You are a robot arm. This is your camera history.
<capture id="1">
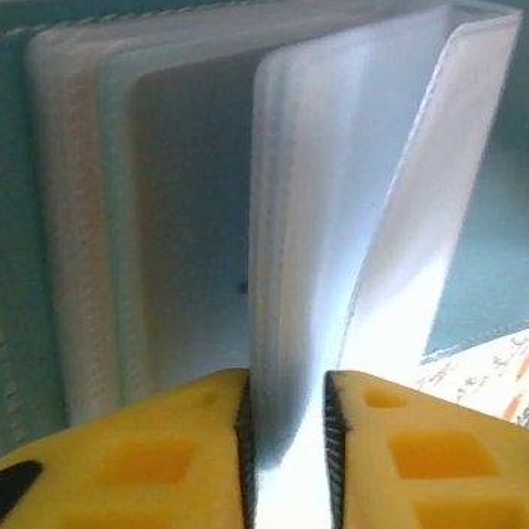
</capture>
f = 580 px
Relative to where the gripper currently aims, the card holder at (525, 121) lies 2.2 in right and 1.0 in up.
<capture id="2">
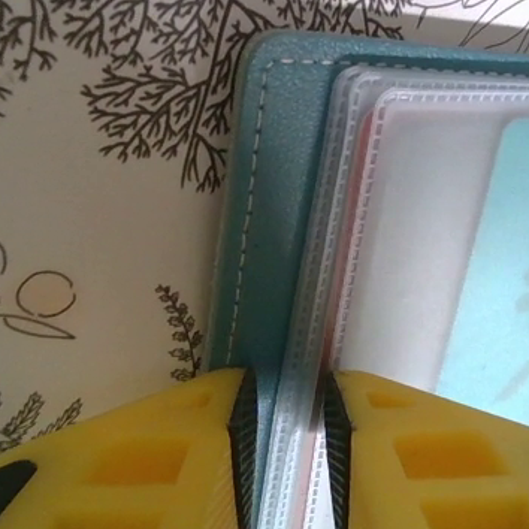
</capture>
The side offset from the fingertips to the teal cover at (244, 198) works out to 0.3 in left.
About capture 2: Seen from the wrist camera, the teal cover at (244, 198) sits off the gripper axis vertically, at 1.4 in up.
